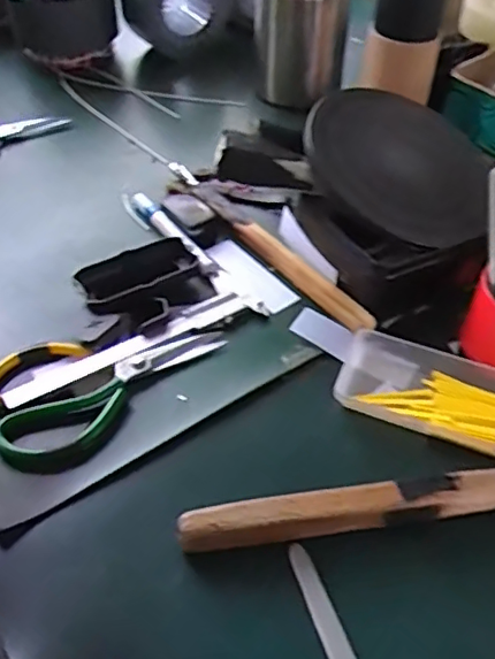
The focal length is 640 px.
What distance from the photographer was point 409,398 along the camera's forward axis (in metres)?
0.524

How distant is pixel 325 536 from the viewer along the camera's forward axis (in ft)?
1.437

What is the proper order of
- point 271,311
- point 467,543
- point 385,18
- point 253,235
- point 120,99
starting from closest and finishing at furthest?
point 467,543 < point 271,311 < point 253,235 < point 385,18 < point 120,99

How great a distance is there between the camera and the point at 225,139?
1.850 ft

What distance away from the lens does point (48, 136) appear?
836 mm

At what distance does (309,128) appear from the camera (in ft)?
1.941

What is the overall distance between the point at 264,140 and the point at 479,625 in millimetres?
418

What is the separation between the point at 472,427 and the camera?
495 mm

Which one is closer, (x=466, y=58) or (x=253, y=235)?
(x=253, y=235)

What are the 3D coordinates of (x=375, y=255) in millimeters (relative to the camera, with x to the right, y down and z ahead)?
(117, -67, 577)

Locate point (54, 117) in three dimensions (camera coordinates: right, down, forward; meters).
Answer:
(-0.253, -0.278, 0.840)

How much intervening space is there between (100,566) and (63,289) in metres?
0.287

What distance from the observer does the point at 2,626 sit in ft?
1.356

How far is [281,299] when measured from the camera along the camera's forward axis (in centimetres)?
60.1

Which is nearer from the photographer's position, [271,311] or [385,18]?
[271,311]

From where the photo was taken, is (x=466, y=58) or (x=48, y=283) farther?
(x=466, y=58)

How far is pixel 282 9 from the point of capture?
81.6 cm

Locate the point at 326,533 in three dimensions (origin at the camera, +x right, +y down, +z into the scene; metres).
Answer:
(0.053, 0.136, 0.436)

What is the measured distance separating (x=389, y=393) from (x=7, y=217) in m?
0.447

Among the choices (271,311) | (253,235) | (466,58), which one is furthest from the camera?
(466,58)

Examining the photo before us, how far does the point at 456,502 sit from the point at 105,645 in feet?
0.804

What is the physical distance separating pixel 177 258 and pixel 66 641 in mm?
337

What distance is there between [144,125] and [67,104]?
14.6cm
